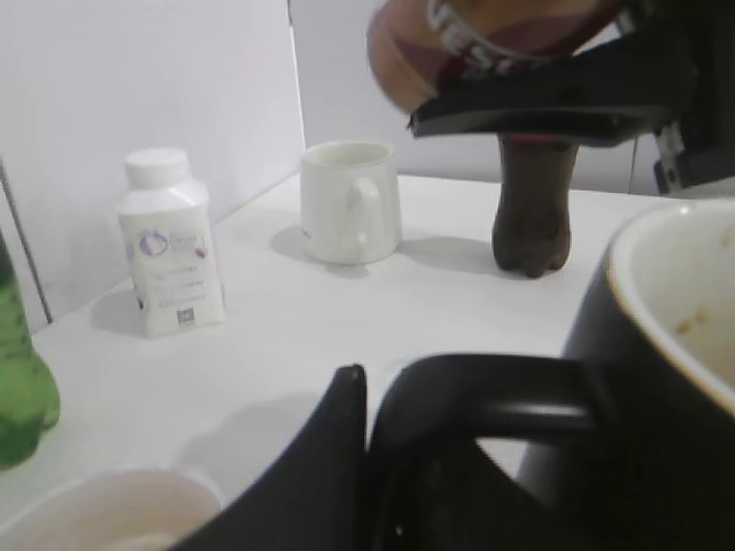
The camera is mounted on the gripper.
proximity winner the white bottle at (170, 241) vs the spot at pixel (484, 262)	white bottle at (170, 241)
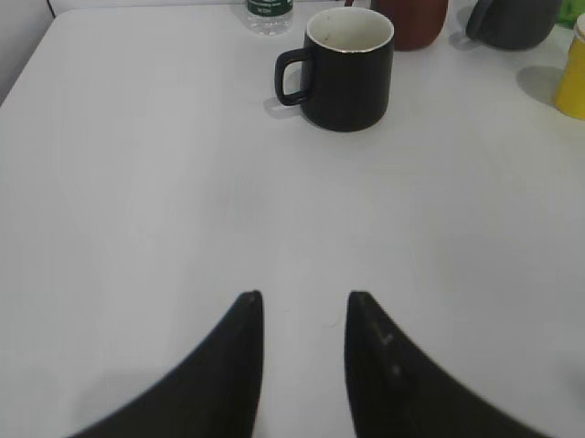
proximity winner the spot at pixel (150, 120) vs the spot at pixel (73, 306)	spot at pixel (73, 306)
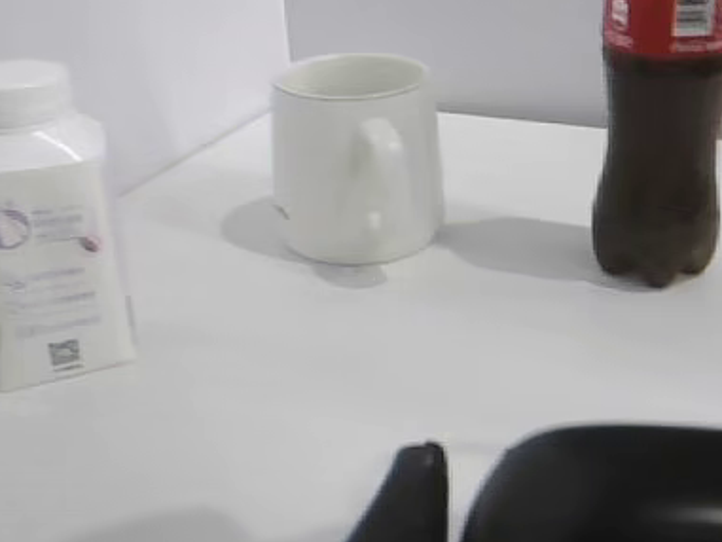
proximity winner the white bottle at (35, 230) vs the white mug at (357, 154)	white bottle
